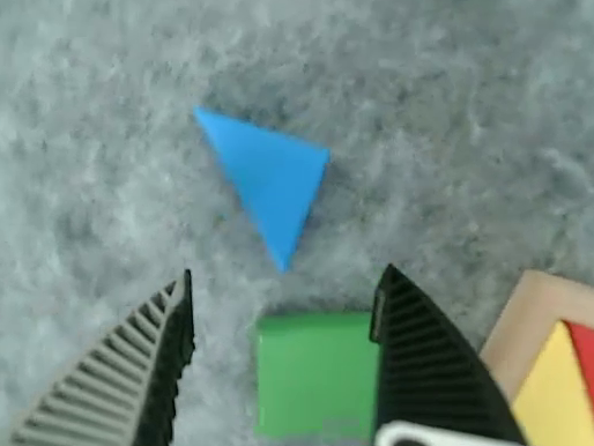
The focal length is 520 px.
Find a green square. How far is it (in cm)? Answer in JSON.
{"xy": [316, 371], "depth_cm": 14.0}
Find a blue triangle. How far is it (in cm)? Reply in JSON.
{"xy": [267, 175], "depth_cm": 12.2}
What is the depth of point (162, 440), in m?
0.10
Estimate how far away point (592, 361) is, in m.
0.13
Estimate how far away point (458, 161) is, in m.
0.14
